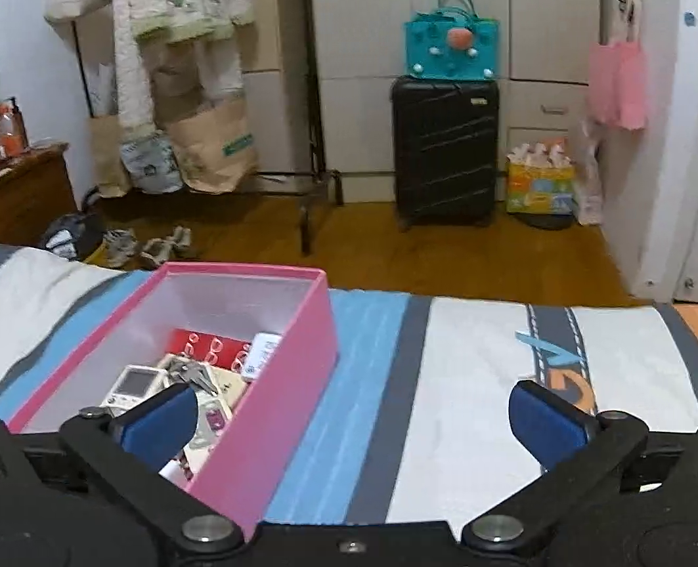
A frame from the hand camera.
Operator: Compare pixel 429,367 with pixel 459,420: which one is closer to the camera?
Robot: Pixel 459,420.
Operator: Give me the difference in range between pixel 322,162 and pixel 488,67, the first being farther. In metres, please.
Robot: 0.47 m.
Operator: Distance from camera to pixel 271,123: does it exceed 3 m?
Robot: No.
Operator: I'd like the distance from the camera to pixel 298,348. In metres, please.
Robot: 0.43 m.
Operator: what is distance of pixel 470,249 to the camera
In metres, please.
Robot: 1.61 m.
